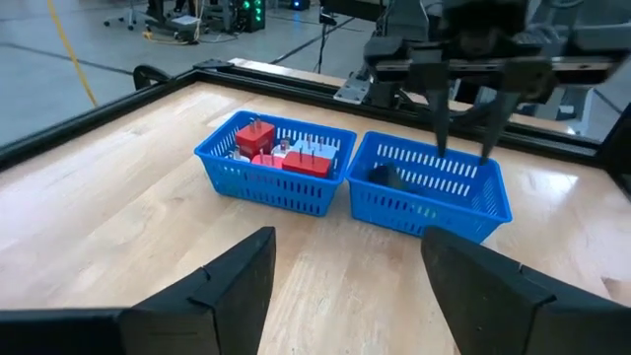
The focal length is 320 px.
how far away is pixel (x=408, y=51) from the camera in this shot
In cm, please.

About 26.5 centimetres from the camera.

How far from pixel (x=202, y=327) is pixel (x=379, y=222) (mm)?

~282 millimetres

